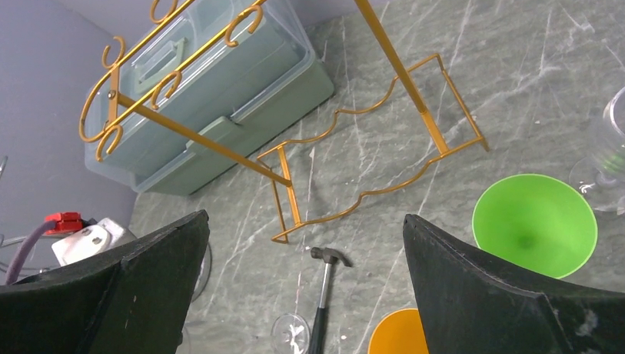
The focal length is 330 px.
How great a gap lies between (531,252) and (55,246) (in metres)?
0.433

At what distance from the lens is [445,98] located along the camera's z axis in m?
0.495

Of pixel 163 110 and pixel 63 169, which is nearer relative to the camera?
pixel 163 110

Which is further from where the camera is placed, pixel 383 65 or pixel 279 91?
pixel 383 65

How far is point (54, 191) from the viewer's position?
70.6 centimetres

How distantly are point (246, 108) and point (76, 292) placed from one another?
49.1 cm

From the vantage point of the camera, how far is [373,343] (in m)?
0.291

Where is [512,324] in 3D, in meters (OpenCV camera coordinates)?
(0.039, 0.029, 0.065)

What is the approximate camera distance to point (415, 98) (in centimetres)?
42.6

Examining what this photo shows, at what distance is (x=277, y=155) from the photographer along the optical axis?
0.630 meters

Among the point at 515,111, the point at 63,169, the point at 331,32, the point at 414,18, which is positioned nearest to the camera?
the point at 515,111

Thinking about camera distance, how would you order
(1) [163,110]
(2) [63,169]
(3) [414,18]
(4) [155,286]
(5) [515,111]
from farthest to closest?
(2) [63,169] → (3) [414,18] → (1) [163,110] → (5) [515,111] → (4) [155,286]

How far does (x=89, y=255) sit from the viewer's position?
252mm

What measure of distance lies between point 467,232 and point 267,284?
0.324 metres

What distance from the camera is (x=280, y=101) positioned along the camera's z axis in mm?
550

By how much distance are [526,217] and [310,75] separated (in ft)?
1.170

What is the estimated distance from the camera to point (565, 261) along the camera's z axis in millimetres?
279

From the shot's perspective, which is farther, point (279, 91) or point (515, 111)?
point (279, 91)

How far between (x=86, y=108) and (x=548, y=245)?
0.475 m

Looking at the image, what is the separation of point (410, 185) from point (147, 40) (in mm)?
370

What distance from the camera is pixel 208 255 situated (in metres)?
0.641

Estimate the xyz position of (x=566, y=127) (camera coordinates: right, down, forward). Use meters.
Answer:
(0.314, -0.062, 0.405)

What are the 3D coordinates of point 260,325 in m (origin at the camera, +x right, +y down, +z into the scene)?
(-0.086, 0.242, 0.545)
